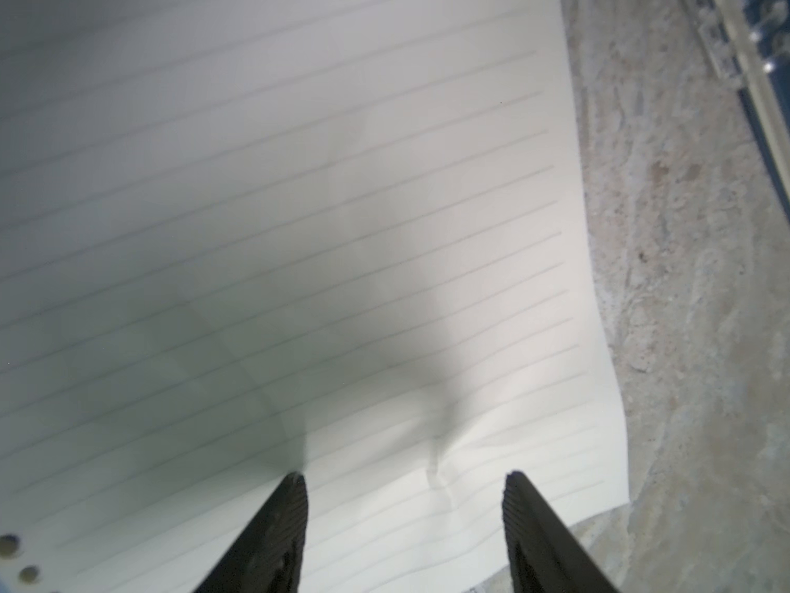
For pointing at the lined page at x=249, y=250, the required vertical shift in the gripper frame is up.
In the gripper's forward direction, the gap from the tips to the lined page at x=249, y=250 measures 2.0 centimetres.
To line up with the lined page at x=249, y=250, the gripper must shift left.
